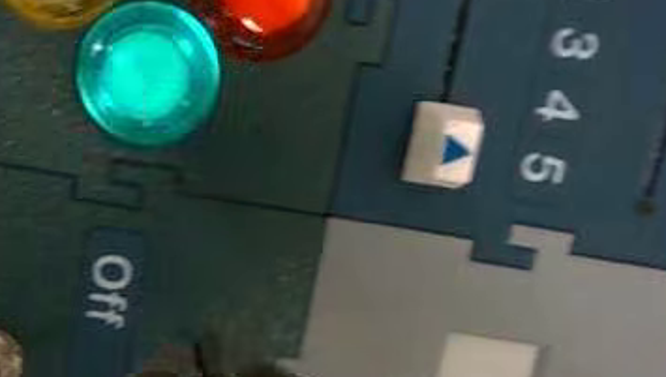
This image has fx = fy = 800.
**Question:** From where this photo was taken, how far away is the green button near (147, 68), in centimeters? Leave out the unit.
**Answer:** 18

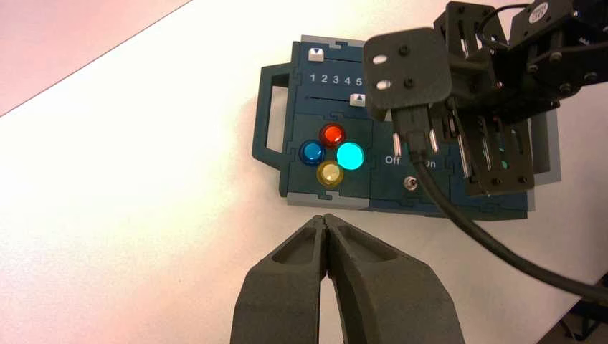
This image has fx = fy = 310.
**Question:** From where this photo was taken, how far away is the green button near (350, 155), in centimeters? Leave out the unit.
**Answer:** 38

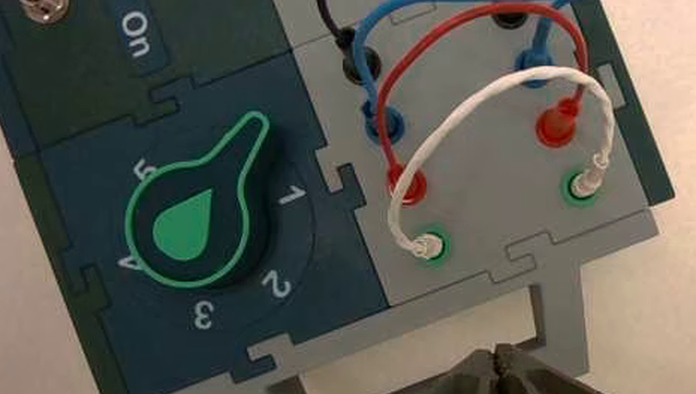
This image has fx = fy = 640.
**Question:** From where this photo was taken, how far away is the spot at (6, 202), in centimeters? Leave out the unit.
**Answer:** 35

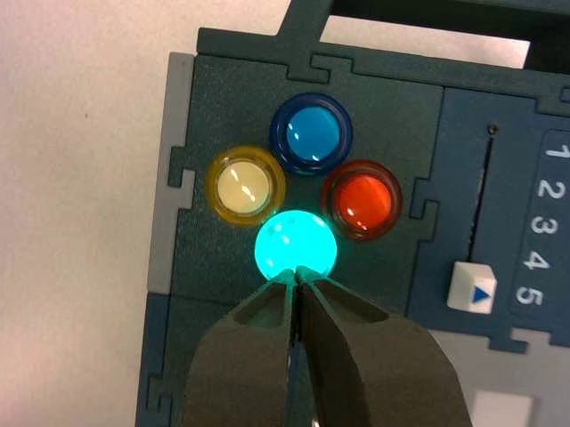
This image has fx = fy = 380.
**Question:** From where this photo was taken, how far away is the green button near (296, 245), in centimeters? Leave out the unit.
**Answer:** 15

